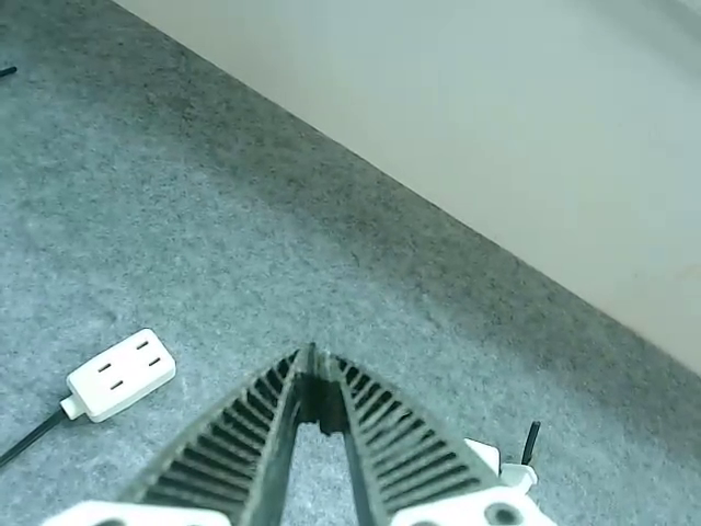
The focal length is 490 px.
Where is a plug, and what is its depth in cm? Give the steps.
Location: (135, 366)
Endpoints: (99, 355), (131, 403)
Size in the image = sqrt((131 - 99)^2 + (403 - 355)^2) = 58 px
Real size ≈ 3.1 cm
Depth = focal length * real size / size in the image = 490 * 3.1 / 58 = 26.2 cm
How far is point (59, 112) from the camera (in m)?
0.352
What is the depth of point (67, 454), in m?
0.255
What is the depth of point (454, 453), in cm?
9.2
